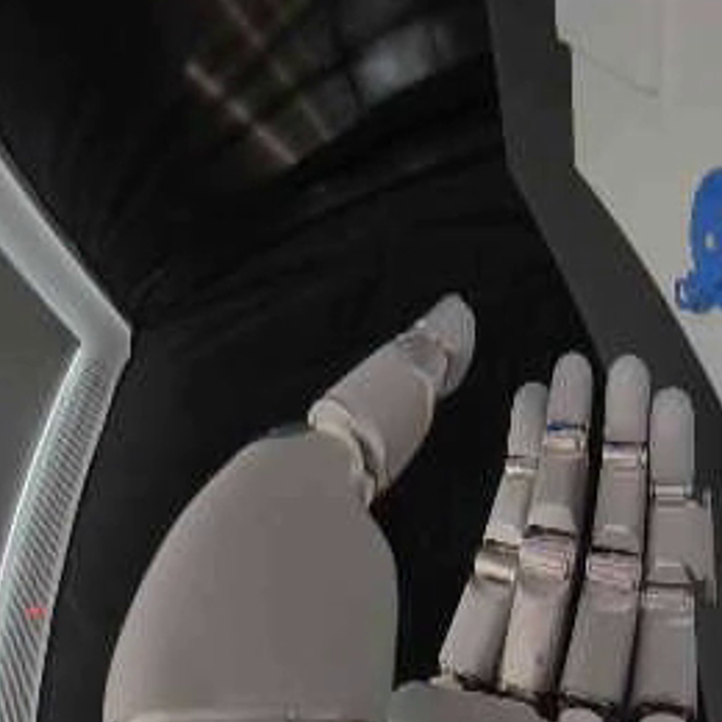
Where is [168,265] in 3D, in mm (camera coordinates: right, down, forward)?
(-979, -422, 1819)

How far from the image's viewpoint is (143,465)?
138.9cm

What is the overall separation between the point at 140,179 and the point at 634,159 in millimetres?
1756

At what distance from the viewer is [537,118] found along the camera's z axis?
1.559 feet

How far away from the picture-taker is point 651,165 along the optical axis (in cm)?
20.4

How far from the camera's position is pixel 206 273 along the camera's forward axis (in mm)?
1861

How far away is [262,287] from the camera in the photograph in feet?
5.407

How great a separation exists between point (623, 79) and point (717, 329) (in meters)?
0.158

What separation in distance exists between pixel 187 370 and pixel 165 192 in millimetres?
637

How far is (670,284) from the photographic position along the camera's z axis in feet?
0.697

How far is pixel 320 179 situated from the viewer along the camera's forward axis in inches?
57.17

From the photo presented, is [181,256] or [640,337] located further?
[181,256]

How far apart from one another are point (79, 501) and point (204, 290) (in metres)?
0.996

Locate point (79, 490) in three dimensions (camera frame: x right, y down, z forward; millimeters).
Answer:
(-1291, 382, 1413)

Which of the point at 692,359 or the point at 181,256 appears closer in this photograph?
the point at 692,359

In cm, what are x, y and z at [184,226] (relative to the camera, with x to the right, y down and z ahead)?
(-82.9, -53.1, 169.0)

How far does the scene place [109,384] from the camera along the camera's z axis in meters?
1.691

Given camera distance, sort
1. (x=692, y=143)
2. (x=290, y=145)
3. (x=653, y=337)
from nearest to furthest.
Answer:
(x=692, y=143)
(x=653, y=337)
(x=290, y=145)

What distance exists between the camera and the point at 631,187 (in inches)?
9.60

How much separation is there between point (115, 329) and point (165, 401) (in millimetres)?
587

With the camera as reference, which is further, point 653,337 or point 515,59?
point 515,59

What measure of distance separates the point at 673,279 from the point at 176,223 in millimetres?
1876

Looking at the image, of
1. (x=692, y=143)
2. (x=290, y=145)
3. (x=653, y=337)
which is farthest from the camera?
(x=290, y=145)
